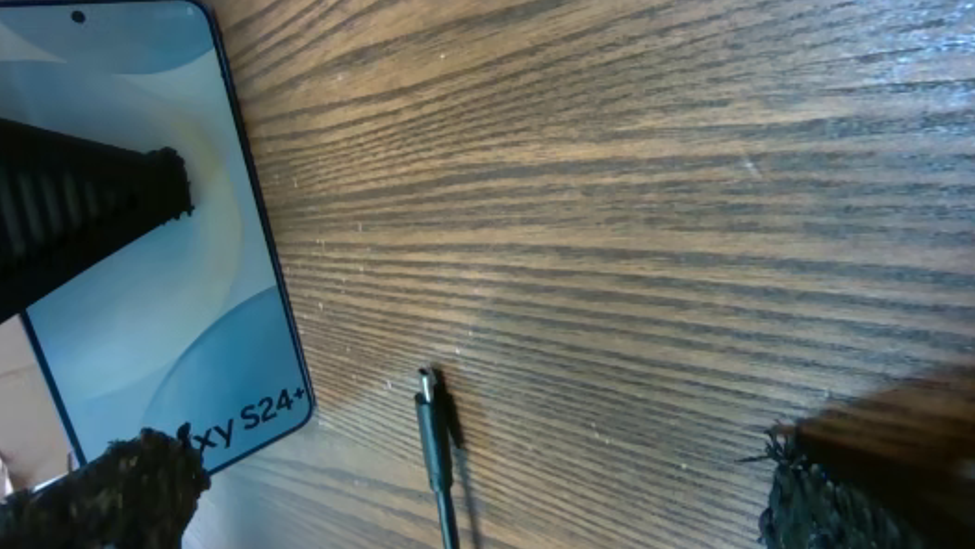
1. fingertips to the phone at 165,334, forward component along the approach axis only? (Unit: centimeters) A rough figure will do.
9 centimeters
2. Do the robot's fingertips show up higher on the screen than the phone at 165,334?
no
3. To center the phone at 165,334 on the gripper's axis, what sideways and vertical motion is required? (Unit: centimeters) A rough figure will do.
11 centimeters left / 4 centimeters down
